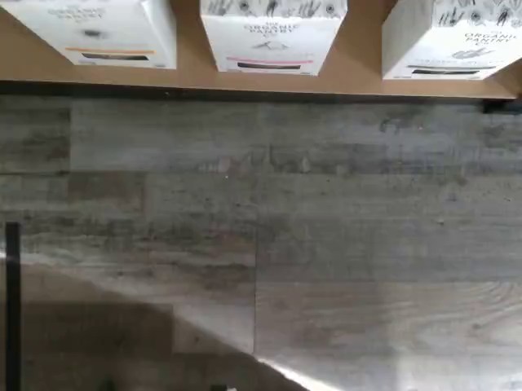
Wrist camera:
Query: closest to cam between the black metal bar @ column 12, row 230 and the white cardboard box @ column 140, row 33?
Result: the white cardboard box
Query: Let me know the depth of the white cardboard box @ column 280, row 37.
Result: 17.8 inches
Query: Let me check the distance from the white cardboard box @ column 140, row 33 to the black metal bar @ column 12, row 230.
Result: 13.3 inches
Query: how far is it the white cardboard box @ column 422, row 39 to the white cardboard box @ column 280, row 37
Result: 5.0 inches
